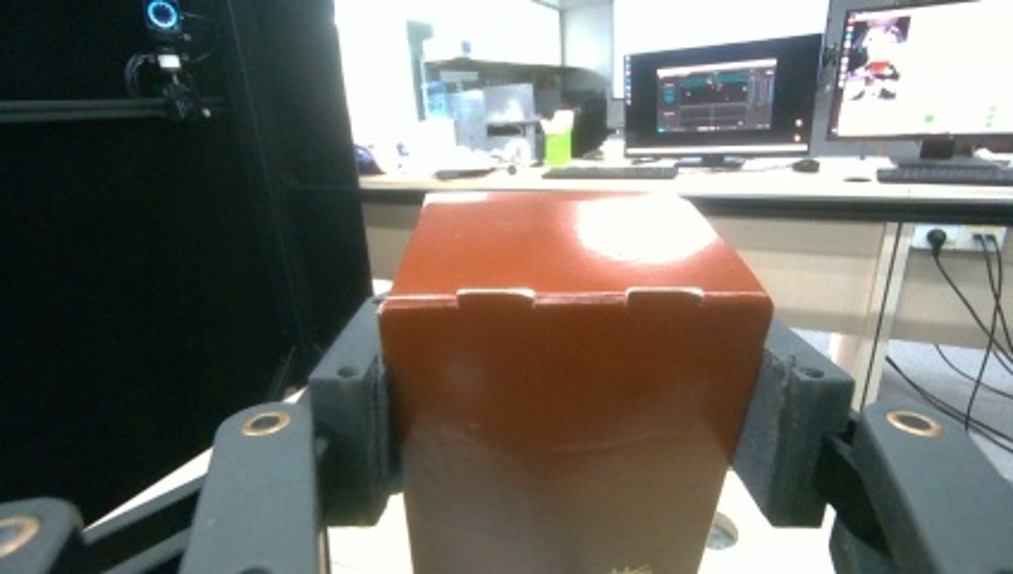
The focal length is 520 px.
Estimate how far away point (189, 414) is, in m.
1.37
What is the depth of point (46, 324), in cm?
107.8
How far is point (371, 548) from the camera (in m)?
0.46
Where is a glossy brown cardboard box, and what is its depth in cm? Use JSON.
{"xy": [574, 312], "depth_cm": 7.4}
